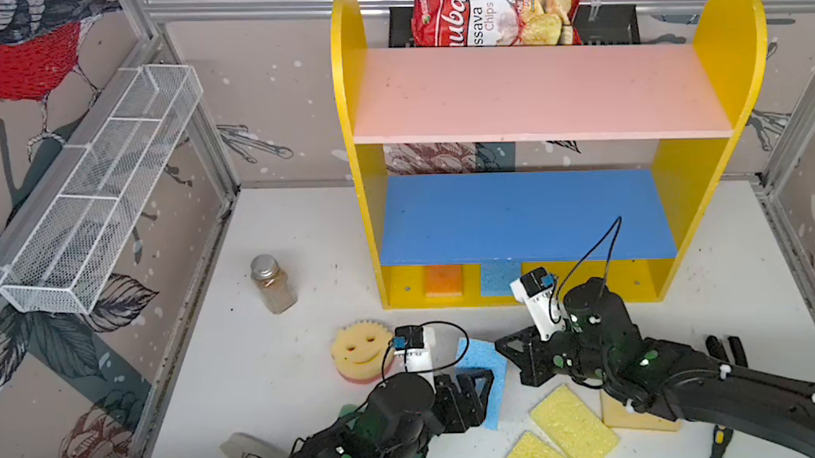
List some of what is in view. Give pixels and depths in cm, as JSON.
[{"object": "orange rectangular sponge", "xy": [442, 281], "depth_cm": 104.5}, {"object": "black yellow screwdriver", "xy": [720, 442], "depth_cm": 85.4}, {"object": "glass spice jar silver lid", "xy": [278, 290], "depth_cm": 98.3}, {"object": "yellow sponge", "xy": [565, 417], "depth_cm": 88.8}]
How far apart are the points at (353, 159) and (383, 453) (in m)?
0.36
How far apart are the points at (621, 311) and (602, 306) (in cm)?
2.8
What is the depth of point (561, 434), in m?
0.87
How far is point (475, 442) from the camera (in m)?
0.88
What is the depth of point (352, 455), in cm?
62.4
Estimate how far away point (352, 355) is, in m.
0.94
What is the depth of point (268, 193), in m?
1.24
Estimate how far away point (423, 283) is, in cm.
105.4
